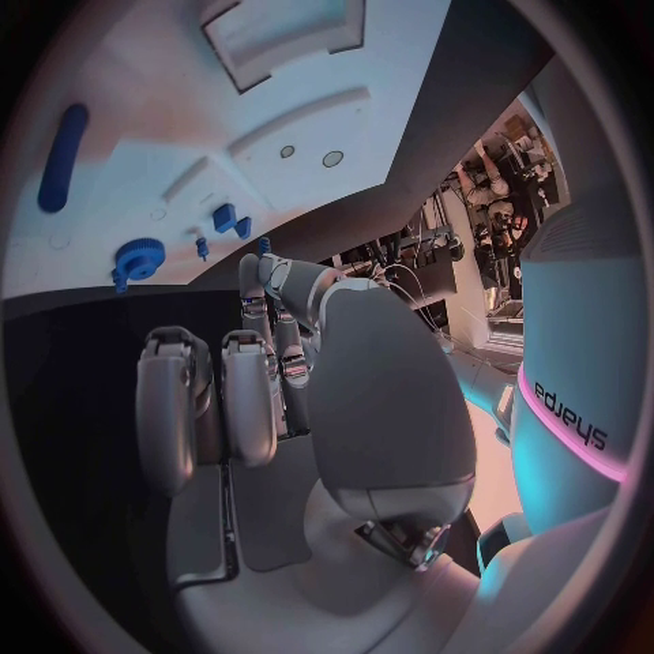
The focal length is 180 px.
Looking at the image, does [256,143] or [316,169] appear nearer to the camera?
[256,143]

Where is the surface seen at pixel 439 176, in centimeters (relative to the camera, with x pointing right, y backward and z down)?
(22.5, -26.3, -23.0)

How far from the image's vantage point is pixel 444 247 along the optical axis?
1275mm

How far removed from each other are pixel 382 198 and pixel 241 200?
267 millimetres

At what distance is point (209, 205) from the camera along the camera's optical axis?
0.144 metres

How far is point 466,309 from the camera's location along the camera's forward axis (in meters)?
2.567

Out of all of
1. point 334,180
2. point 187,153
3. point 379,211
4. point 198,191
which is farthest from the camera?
point 379,211

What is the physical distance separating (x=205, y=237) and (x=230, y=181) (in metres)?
0.087

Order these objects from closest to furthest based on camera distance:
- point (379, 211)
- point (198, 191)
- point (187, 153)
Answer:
point (187, 153) → point (198, 191) → point (379, 211)

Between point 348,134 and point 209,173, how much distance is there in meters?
0.121

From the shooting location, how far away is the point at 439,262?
1305 mm

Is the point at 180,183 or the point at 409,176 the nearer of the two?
the point at 180,183

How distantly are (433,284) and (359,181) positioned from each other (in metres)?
1.419

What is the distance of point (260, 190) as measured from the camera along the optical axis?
0.162 metres

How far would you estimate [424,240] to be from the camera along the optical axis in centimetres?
128.2

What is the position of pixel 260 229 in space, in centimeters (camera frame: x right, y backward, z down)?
(-9.0, -24.7, -11.4)

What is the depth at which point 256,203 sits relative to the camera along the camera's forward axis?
0.181 m

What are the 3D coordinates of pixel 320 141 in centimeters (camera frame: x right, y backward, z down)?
(-0.1, -12.6, -12.7)

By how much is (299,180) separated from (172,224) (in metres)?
0.139

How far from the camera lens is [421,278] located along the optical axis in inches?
52.74

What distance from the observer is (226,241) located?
23.4 centimetres

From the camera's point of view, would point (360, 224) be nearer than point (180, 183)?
No

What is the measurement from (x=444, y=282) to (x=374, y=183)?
143.3cm
